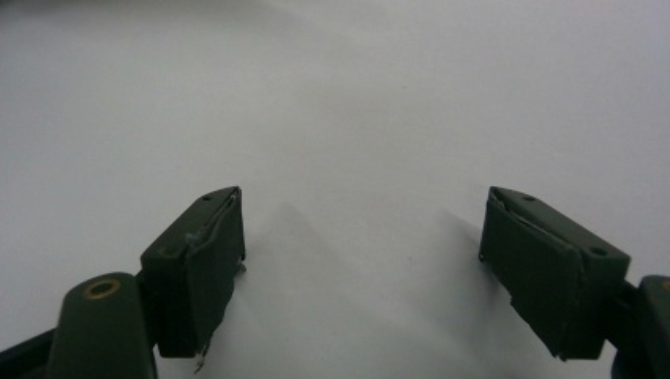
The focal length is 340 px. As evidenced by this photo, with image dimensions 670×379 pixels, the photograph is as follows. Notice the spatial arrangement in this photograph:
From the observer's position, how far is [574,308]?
63mm

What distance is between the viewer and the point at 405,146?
120 mm

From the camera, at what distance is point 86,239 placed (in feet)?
0.326

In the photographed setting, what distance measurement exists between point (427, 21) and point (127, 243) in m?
0.156

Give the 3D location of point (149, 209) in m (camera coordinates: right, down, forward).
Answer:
(-0.056, 0.006, 0.103)

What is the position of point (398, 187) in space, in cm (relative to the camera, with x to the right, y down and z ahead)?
(2.1, -0.1, 10.8)

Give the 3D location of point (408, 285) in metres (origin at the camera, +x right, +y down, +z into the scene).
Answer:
(0.021, 0.026, 0.095)

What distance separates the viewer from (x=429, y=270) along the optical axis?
9.6 cm

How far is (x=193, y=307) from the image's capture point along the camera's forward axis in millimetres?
64

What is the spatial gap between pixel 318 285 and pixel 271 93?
0.076 m

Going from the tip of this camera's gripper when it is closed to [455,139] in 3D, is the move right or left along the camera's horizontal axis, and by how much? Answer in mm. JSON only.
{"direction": "right", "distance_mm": 37}

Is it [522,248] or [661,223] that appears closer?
[522,248]

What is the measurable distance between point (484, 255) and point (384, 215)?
0.030 meters

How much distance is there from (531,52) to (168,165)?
0.160 metres

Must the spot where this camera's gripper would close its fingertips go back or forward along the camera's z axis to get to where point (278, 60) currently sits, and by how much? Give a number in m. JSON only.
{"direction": "forward", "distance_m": 0.032}

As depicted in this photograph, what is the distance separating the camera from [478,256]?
0.098 m

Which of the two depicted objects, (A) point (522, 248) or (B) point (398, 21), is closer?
(A) point (522, 248)

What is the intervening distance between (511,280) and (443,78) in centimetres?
9.5

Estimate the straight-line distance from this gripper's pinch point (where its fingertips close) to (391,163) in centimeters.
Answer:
2.0

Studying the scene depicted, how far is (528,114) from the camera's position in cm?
13.9

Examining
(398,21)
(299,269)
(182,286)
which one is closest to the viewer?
(182,286)

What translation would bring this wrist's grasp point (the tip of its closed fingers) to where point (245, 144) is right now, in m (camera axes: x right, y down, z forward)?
(-0.039, -0.024, 0.005)

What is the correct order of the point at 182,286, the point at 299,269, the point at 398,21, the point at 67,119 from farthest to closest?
the point at 398,21 > the point at 67,119 > the point at 299,269 > the point at 182,286

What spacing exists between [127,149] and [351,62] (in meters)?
0.092

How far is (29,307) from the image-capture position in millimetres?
93

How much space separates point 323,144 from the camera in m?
0.118

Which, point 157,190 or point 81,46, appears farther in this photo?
point 81,46
